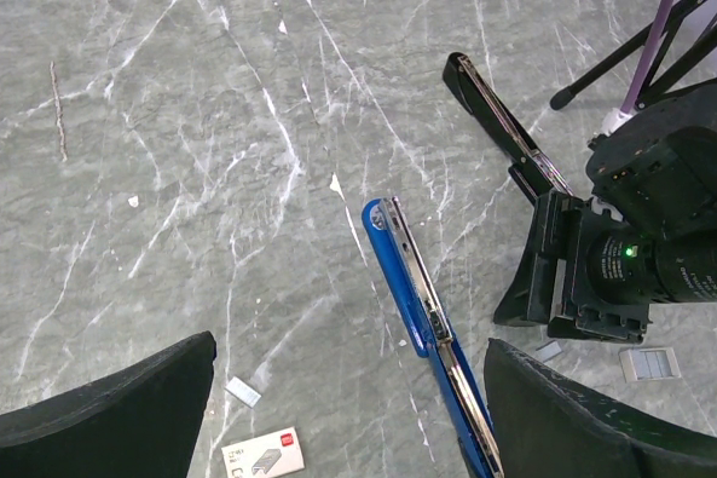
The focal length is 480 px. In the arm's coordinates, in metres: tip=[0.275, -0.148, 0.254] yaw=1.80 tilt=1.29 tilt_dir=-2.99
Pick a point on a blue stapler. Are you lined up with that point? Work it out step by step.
Blue stapler: at (432, 335)
Where the gripper would land if it went straight down: (281, 428)
Offset right in the image ≈ 0.116 m
Offset up in the image ≈ 0.079 m
Image right, in the arm's axes = (cos(yaw), sin(yaw)) = (cos(1.80), sin(1.80)) = (-0.227, 0.974)
Image up, in the arm's axes = (-sin(yaw), cos(yaw)) = (-0.974, -0.227)
Move = offset right · image right + offset up · image up = 0.116 · (-0.227, 0.974) + 0.079 · (-0.974, -0.227) = (-0.103, 0.095) m
Goal = tip + move = (0.275, -0.148) + (-0.103, 0.095) = (0.172, -0.053) m
Length of the move = √((-0.103)² + 0.095²) = 0.140 m
Lined up (within 0.02 m)? 0.140 ≥ 0.02, so no
